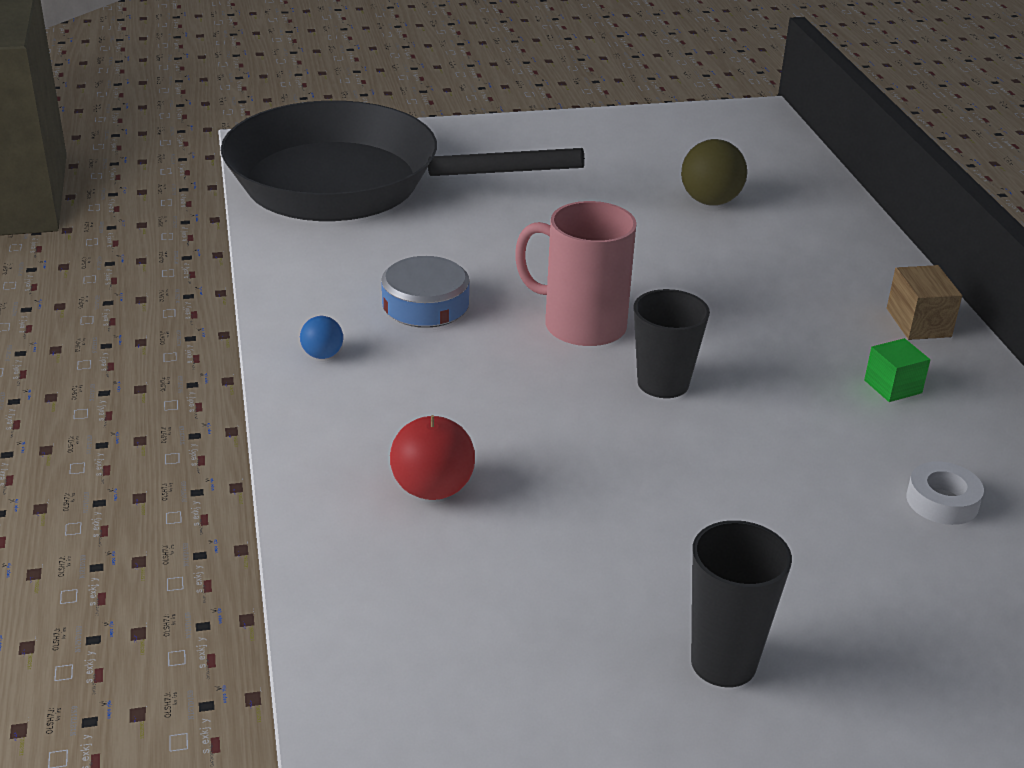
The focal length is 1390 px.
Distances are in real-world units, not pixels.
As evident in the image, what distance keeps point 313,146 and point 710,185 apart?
0.472 metres

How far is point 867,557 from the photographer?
1.088 m

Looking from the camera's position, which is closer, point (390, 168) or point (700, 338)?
point (700, 338)

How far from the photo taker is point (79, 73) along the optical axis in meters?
4.028

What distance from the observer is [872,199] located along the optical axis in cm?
158.5

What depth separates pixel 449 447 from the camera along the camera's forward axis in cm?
109.4

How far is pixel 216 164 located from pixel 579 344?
8.078 feet

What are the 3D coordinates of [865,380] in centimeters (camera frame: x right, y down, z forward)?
(32.6, -0.3, 128.6)

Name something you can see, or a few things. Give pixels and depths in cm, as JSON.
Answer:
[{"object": "cup", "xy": [734, 606], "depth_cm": 91.8}]

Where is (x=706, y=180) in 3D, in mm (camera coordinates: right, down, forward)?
(211, -221, 1517)

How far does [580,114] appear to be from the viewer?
5.745 feet

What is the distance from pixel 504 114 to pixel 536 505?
755 millimetres

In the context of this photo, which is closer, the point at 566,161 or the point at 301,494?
the point at 301,494

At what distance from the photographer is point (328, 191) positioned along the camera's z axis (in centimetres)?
155.2

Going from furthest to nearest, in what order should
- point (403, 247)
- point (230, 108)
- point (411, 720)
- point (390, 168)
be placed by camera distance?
1. point (230, 108)
2. point (390, 168)
3. point (403, 247)
4. point (411, 720)

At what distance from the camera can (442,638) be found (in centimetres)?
100.3

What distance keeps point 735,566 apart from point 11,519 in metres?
1.794

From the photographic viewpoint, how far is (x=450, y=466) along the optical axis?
1093mm
